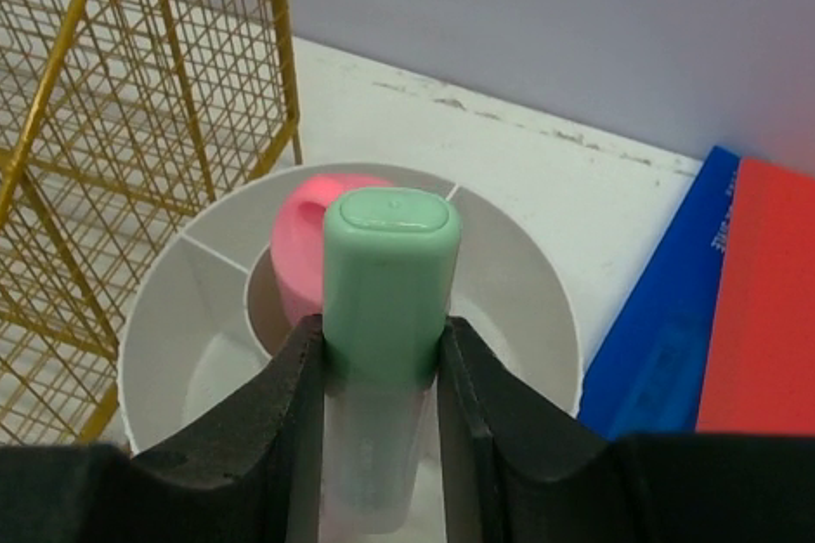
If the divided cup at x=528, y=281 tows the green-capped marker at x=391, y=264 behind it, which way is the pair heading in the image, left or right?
right
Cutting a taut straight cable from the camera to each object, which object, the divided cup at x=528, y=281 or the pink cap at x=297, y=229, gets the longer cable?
the divided cup
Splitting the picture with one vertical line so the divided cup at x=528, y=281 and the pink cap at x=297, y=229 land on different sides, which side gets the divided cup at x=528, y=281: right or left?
right
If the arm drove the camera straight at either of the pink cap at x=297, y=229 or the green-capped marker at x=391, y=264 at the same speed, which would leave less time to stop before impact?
the green-capped marker
